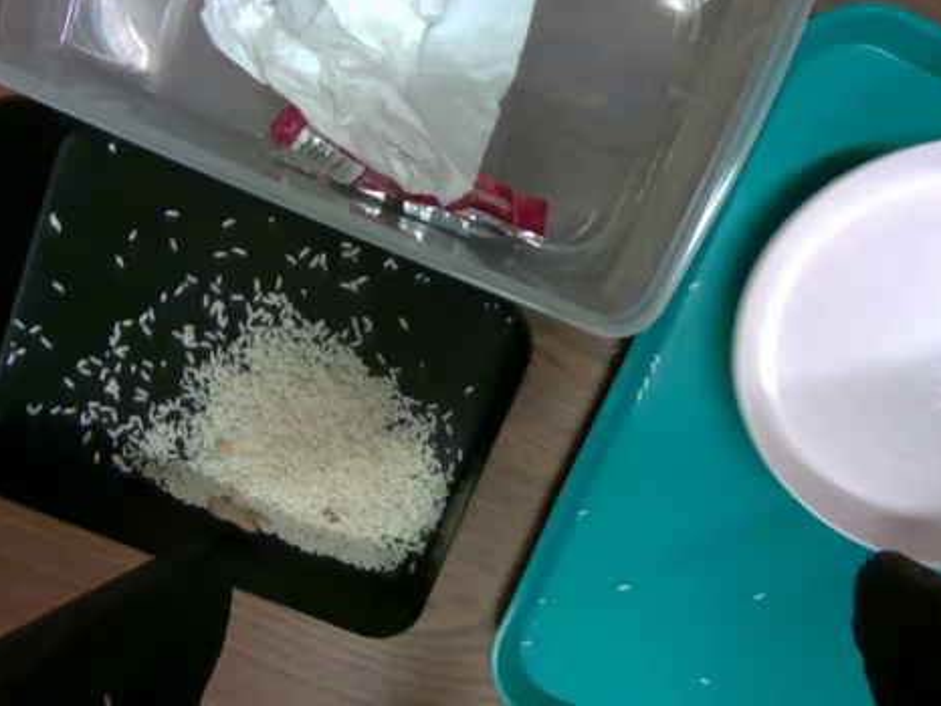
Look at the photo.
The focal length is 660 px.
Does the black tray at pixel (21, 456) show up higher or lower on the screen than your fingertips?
In the shot, the black tray at pixel (21, 456) appears higher than the fingertips.
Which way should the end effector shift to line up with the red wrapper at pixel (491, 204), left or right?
From what I can see, left.
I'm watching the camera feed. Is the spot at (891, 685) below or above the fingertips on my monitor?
In the frame, the spot at (891, 685) is below the fingertips.
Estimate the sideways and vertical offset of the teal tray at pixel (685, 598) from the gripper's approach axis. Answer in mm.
Aligning the claw with the teal tray at pixel (685, 598) in the gripper frame takes 78 mm right and 213 mm down.
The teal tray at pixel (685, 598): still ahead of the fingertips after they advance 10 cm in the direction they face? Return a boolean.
True
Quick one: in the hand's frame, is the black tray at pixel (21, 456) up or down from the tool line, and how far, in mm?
For the arm to point straight at the black tray at pixel (21, 456), its up/down shift in gripper coordinates is 134 mm down.
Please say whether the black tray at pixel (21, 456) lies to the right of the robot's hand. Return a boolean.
False
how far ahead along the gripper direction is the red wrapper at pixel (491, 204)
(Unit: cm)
Approximately 21.5 cm.
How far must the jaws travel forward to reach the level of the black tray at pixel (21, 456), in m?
0.213 m forward.
